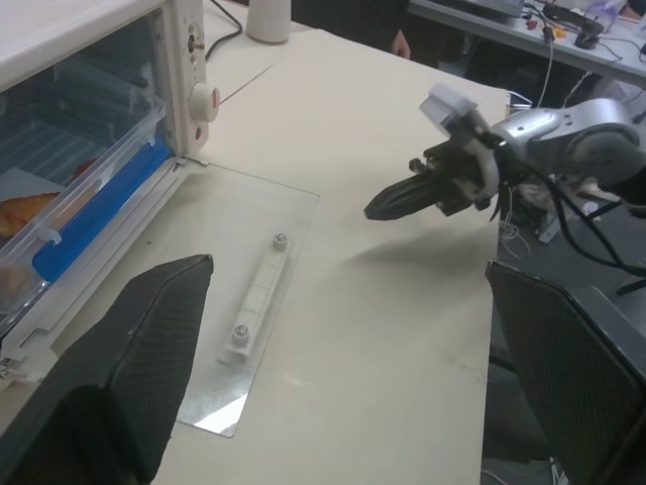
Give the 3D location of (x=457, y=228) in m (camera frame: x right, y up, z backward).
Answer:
(0.141, 0.016, -0.418)

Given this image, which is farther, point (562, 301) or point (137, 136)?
point (137, 136)

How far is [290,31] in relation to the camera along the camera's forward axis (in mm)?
680

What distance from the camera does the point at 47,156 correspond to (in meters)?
0.326

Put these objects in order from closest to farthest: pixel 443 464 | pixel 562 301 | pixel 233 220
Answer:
pixel 562 301 < pixel 443 464 < pixel 233 220

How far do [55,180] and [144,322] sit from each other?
313 millimetres

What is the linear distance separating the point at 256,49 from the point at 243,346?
51.8 cm

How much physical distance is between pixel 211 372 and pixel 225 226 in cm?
14.0

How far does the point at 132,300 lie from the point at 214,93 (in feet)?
1.020

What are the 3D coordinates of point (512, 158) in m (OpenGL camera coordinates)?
(0.161, 0.073, -0.336)

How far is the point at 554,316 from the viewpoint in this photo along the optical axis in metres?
0.075

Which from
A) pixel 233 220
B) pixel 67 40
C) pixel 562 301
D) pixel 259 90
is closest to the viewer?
pixel 562 301

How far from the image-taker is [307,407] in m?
0.277

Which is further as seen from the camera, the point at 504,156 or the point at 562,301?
the point at 504,156

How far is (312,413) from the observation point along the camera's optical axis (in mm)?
275

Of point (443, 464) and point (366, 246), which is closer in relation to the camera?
point (443, 464)

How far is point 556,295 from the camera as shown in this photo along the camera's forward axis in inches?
2.97

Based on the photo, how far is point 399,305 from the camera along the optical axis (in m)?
0.346

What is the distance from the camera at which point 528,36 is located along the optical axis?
1003mm

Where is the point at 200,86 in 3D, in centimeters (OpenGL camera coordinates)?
(-10.2, 13.1, -33.0)

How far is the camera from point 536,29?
3.367 feet

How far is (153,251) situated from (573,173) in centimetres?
36.8

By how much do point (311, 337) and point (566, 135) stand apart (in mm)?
266
